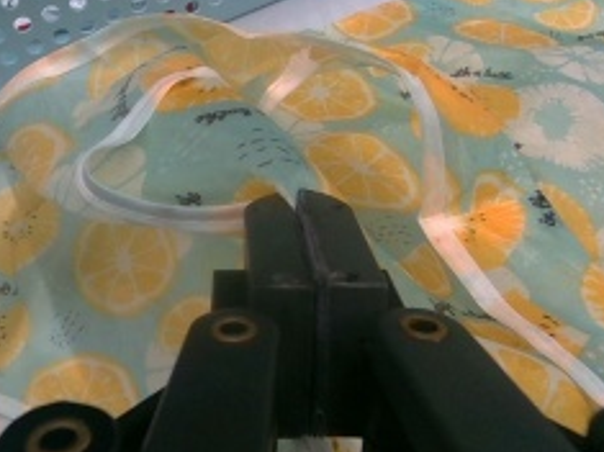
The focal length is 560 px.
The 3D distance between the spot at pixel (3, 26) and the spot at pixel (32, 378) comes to 171 mm.
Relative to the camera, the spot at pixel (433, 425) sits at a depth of 59 mm.
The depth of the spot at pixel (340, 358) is 84 mm.
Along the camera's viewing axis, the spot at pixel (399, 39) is 312 mm out.
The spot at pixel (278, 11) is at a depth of 340 mm.
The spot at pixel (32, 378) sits 212 mm from the camera.
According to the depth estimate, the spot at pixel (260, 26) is 334 mm from the camera.
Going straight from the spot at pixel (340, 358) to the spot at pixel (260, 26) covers 289 mm.
